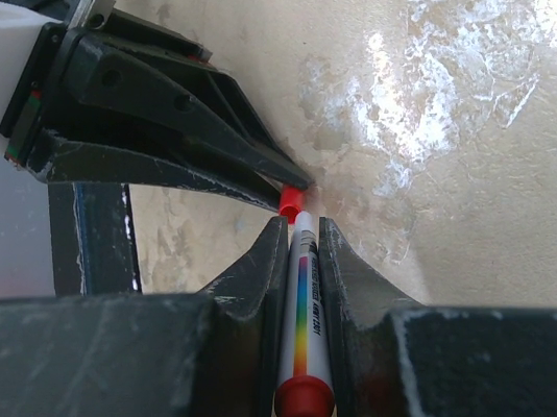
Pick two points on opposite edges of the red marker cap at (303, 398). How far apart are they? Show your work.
Physical span ≈ 1.1 cm
Opposite edges: (275, 398), (333, 398)
Apparent span = 333 - 275 = 58 px
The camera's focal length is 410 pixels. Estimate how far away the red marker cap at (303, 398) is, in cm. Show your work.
Depth = focal length * physical span / apparent span = 410 * 1.1 / 58 = 7.8 cm
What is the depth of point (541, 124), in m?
0.169
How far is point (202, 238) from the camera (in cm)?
27.5
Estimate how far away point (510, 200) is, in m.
0.173
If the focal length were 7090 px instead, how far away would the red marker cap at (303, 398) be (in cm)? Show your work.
Depth = focal length * physical span / apparent span = 7090 * 1.1 / 58 = 134.5 cm
